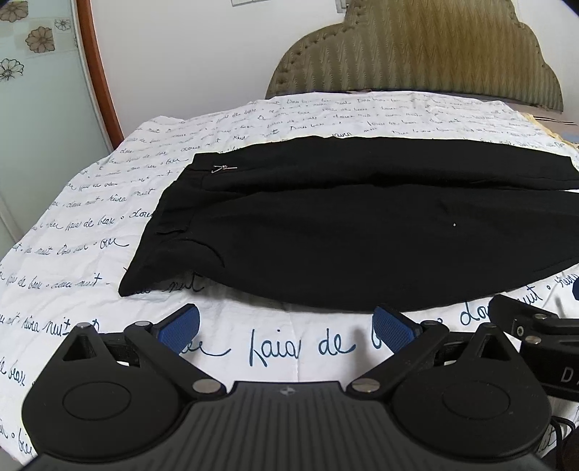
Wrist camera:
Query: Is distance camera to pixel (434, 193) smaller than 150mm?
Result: No
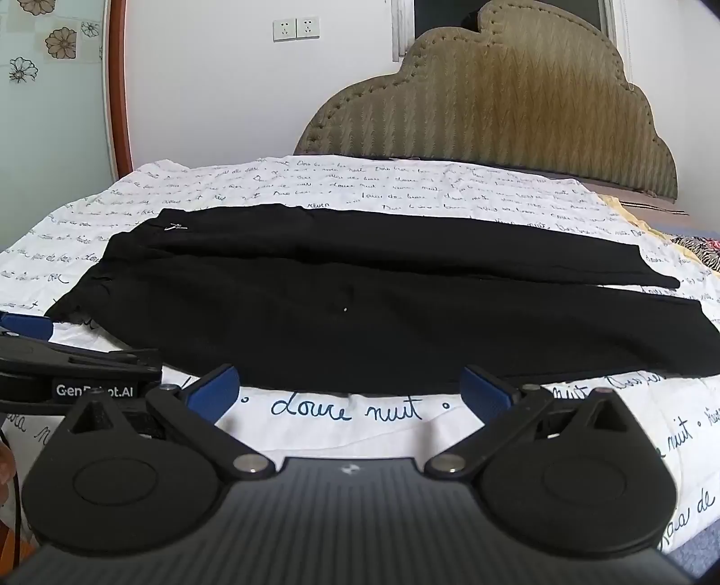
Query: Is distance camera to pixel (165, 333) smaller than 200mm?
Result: No
